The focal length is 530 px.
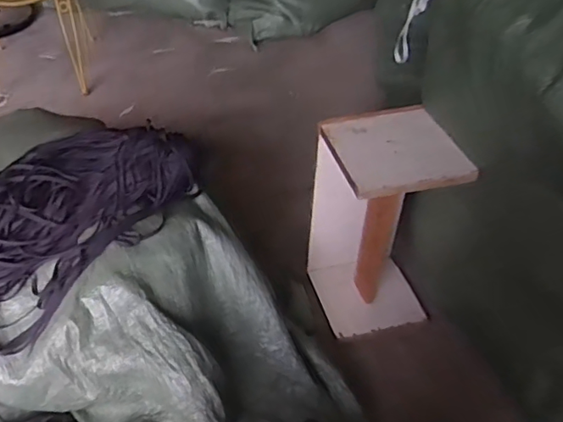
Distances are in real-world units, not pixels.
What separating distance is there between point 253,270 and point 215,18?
179.9cm

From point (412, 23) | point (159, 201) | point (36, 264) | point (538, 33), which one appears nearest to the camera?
point (538, 33)

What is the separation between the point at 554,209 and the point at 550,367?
10.68 inches

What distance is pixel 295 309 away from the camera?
1.194 metres

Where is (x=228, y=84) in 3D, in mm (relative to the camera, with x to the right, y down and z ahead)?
(-200, -464, 2018)

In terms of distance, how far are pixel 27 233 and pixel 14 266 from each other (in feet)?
0.181

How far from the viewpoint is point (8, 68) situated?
1986 mm

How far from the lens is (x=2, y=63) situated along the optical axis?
1.986m

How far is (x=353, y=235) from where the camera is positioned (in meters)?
1.177

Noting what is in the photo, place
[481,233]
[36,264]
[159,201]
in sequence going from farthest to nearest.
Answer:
[481,233] > [159,201] > [36,264]

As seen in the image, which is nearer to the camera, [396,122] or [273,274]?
[396,122]

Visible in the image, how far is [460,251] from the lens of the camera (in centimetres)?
111.6

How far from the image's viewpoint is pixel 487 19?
79.6cm

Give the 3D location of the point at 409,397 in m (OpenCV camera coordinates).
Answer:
(0.255, 0.375, 1.067)

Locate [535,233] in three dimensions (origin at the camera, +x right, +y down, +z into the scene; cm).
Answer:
(39.5, 3.8, 87.0)

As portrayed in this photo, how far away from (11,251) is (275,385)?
51.8 centimetres

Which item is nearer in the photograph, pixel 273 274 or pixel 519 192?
pixel 519 192

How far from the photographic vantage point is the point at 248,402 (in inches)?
38.25

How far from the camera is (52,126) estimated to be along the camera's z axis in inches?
44.23

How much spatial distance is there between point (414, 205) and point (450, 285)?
0.637 feet

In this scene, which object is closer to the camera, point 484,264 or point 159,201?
point 159,201

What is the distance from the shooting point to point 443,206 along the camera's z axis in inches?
44.28

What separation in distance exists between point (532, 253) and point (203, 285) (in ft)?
1.792
